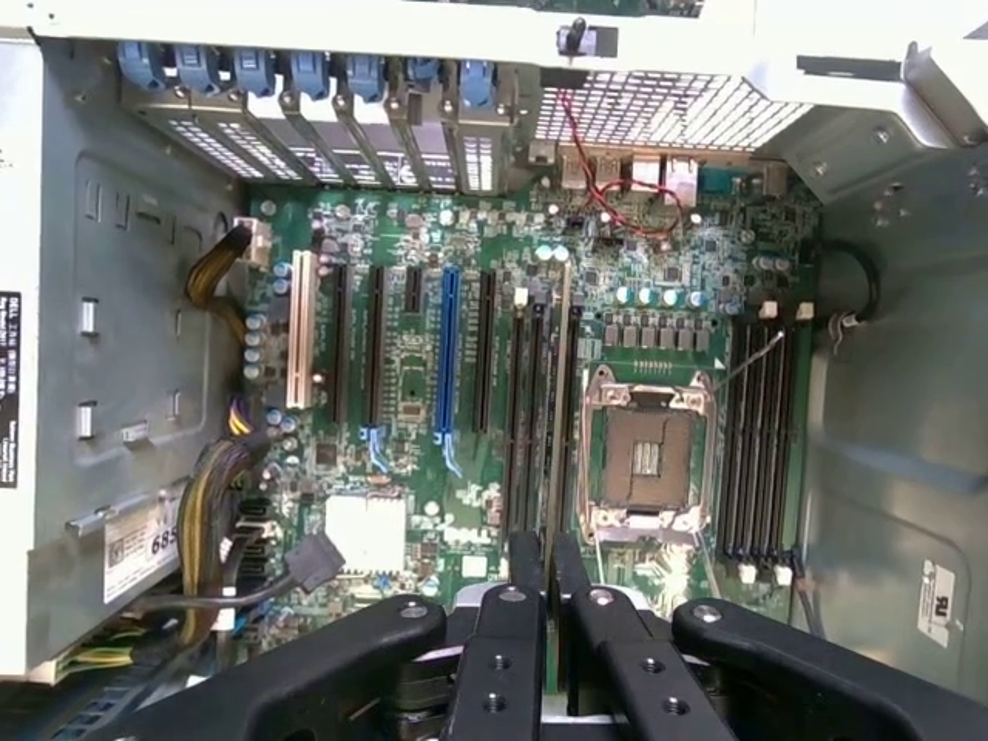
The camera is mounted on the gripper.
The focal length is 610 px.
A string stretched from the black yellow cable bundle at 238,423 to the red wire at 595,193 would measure 22cm.
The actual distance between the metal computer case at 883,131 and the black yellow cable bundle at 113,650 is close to 39cm.
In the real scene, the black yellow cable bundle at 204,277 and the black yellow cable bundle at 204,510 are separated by 10cm, point to point.
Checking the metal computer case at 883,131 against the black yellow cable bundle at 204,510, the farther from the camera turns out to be the black yellow cable bundle.
